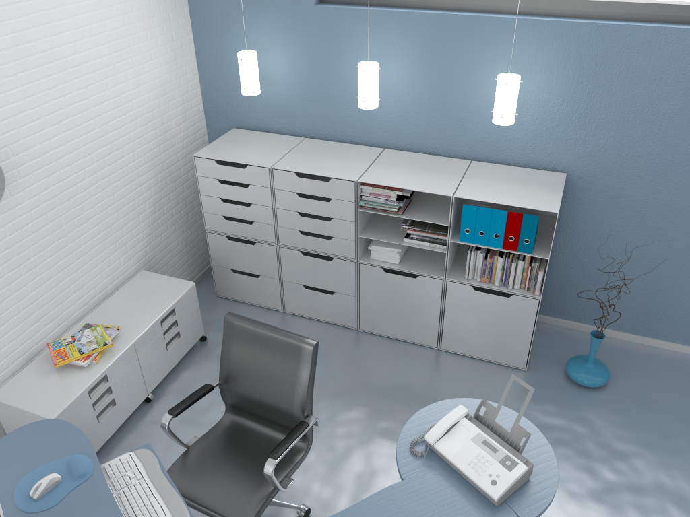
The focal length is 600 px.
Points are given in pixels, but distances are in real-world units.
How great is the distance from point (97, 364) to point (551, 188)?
106 inches

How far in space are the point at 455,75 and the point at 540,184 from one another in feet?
2.67

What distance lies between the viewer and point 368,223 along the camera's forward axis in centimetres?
387

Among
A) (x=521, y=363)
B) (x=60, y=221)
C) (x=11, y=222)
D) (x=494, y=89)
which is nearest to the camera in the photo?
(x=11, y=222)

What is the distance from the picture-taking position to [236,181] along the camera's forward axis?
3883 mm

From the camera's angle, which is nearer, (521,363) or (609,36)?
(609,36)

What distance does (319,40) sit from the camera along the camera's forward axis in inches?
148

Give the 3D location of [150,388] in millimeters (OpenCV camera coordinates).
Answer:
(-1174, 787, 3608)

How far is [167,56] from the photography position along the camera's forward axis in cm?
388

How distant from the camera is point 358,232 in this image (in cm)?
373

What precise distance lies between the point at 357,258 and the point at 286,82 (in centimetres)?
128

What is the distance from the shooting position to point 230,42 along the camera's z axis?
4001mm

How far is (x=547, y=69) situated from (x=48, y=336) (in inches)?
126

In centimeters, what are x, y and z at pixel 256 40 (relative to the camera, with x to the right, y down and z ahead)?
(-58, -143, 393)

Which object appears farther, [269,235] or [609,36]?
[269,235]

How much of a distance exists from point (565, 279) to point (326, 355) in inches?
65.6

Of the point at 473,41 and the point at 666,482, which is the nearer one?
the point at 666,482

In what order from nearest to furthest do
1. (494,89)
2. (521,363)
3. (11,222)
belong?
(11,222), (494,89), (521,363)

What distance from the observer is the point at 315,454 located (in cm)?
328

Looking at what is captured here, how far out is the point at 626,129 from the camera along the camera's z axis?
3363 mm

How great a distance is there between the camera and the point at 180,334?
3799 millimetres

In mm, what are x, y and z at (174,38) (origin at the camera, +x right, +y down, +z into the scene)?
(-1117, -1443, 3907)

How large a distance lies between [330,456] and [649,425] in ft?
6.00
